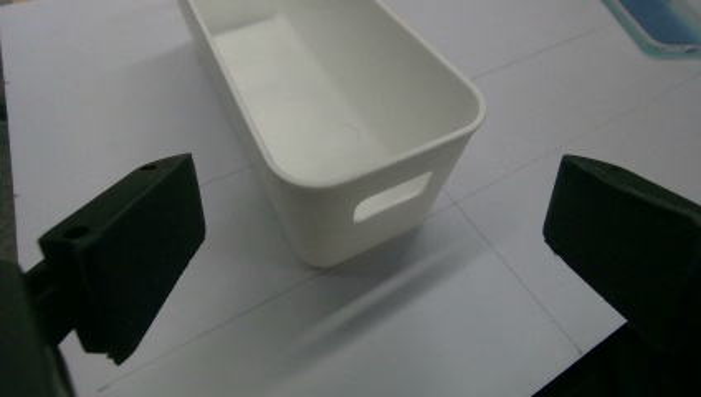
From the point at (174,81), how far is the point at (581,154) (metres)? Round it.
Approximately 0.32 metres.

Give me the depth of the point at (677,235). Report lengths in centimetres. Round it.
Estimated at 6 centimetres.

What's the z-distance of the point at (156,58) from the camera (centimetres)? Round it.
Estimated at 31 centimetres.

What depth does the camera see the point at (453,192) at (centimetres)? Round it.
24 centimetres.

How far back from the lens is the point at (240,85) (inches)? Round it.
About 11 inches from the camera.

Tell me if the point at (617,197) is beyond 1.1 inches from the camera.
yes

